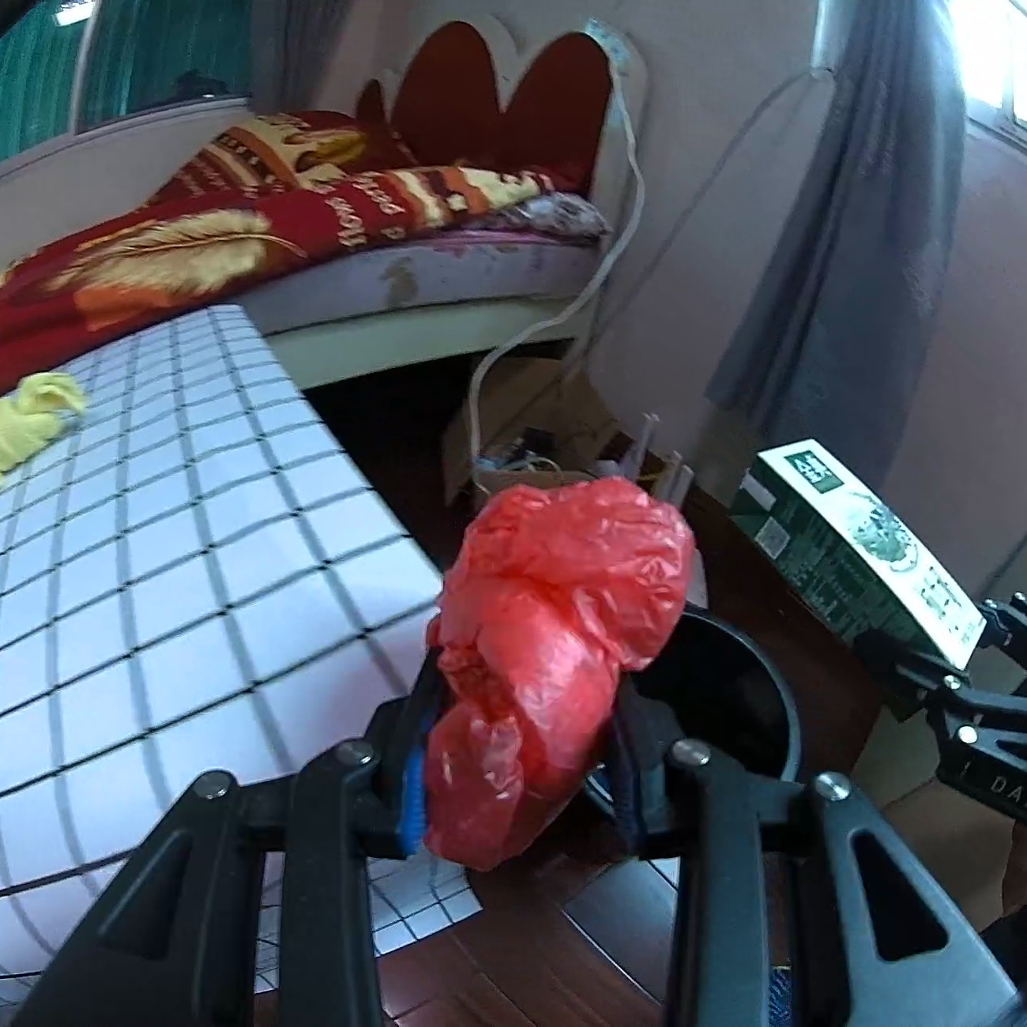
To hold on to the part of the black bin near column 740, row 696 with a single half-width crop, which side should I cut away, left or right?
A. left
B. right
A.

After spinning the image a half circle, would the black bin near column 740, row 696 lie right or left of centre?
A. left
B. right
A.

